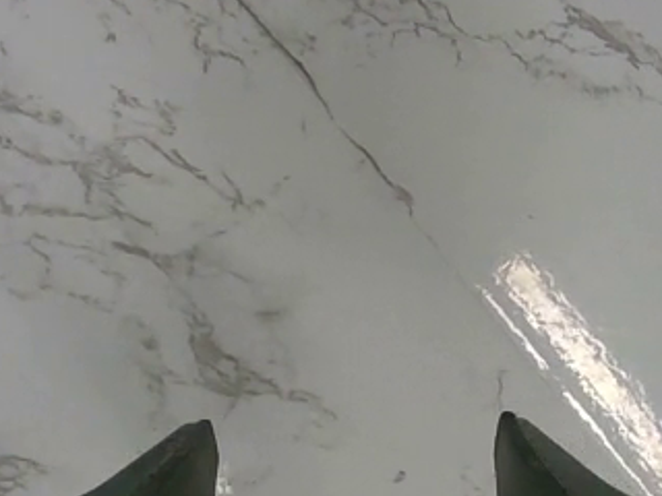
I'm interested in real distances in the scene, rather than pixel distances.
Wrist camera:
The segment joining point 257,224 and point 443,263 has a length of 5.6 cm.
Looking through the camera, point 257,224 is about 23.8 cm away.
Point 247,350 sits 23.7 cm from the camera.
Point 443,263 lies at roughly 24.0 cm from the camera.
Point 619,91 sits 24.4 cm from the camera.
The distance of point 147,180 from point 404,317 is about 8.4 cm.
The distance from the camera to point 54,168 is 23.6 cm.
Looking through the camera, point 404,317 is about 24.0 cm away.
